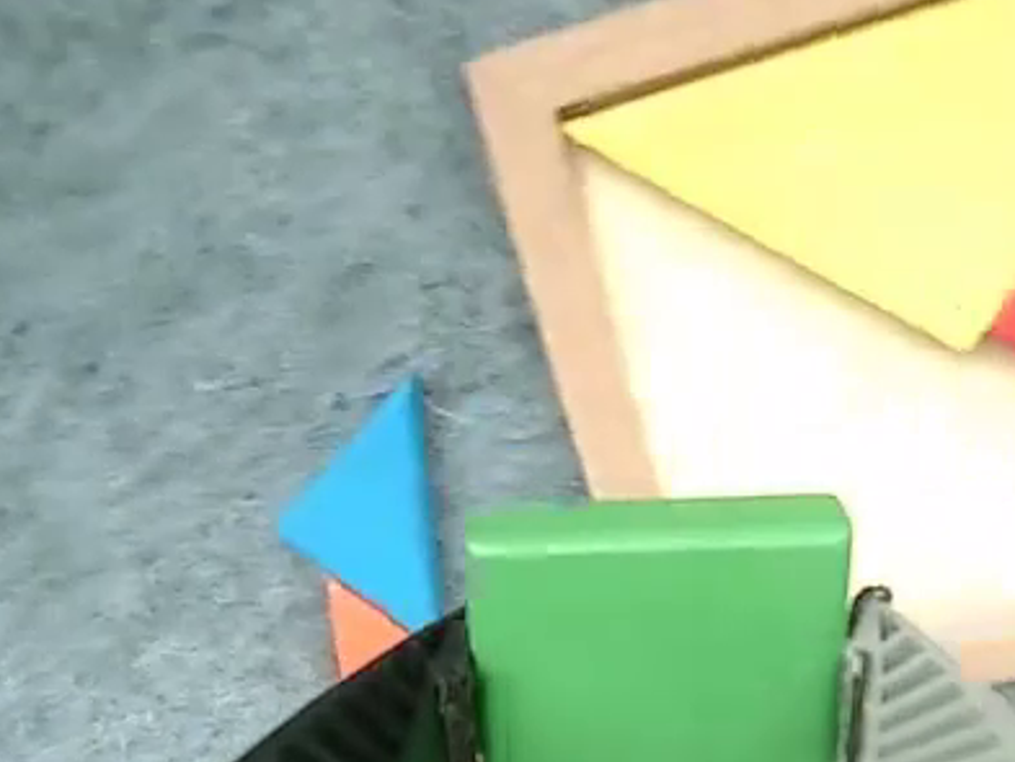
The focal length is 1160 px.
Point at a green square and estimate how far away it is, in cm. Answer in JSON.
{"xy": [659, 641], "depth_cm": 12.3}
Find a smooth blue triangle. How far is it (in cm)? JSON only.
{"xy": [360, 520], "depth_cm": 18.6}
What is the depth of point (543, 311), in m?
0.171
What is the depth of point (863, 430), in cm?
18.5
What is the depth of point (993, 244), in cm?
16.4
